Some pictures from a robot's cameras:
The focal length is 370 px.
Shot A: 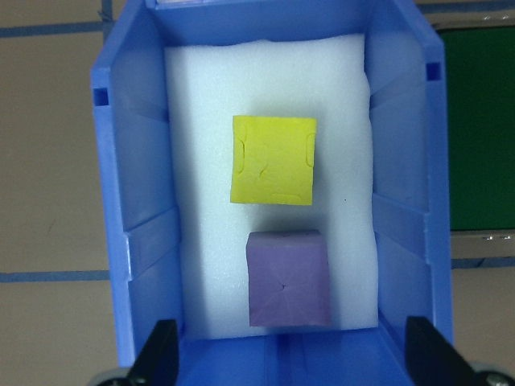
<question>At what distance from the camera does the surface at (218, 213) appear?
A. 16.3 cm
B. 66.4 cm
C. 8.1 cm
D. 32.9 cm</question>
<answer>D. 32.9 cm</answer>
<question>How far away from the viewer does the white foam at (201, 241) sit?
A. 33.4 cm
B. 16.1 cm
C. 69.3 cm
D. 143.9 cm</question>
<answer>A. 33.4 cm</answer>
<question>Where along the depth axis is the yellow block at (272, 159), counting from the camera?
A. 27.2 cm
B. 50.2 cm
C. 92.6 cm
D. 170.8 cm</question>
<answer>A. 27.2 cm</answer>
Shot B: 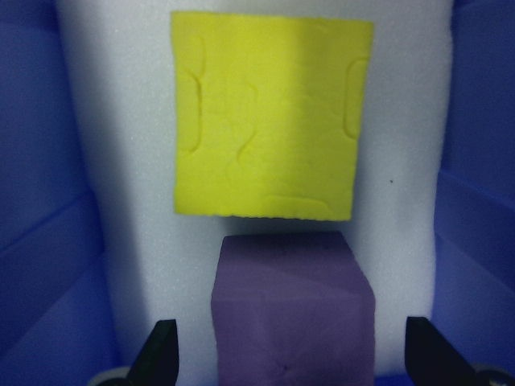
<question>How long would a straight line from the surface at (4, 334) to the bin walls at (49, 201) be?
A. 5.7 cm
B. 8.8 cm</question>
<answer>A. 5.7 cm</answer>
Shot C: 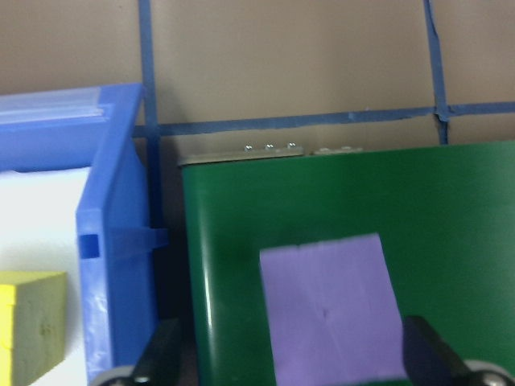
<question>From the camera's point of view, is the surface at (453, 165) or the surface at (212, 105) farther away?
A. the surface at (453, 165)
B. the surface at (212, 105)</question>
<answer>B. the surface at (212, 105)</answer>
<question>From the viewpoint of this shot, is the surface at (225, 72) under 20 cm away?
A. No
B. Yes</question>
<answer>A. No</answer>
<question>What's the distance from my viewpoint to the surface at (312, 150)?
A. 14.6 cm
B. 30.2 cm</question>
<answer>B. 30.2 cm</answer>
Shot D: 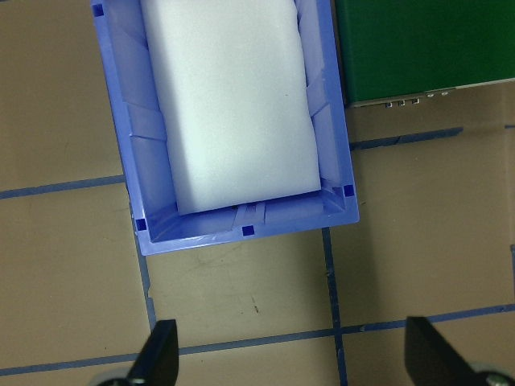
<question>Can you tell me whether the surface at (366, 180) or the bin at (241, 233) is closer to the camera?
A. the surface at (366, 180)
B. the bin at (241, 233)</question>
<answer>B. the bin at (241, 233)</answer>
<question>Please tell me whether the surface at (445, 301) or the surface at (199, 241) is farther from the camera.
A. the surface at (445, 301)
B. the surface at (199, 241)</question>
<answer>A. the surface at (445, 301)</answer>
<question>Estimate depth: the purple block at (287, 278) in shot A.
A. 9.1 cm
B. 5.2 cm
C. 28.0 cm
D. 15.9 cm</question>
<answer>C. 28.0 cm</answer>
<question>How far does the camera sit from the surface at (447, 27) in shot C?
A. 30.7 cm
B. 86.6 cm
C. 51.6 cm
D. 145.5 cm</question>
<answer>A. 30.7 cm</answer>
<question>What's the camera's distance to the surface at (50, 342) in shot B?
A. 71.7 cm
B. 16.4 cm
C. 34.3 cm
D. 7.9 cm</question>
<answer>B. 16.4 cm</answer>
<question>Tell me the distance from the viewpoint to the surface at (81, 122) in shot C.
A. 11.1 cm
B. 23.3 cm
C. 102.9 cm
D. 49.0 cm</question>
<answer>B. 23.3 cm</answer>
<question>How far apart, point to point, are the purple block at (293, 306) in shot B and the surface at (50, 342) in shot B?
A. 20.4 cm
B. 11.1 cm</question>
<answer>B. 11.1 cm</answer>
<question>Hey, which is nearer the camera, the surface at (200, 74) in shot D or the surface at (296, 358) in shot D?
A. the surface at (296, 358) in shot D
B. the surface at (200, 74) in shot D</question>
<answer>B. the surface at (200, 74) in shot D</answer>
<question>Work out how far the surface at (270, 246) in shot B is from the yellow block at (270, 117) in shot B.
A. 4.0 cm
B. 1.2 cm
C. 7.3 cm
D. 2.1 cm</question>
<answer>C. 7.3 cm</answer>
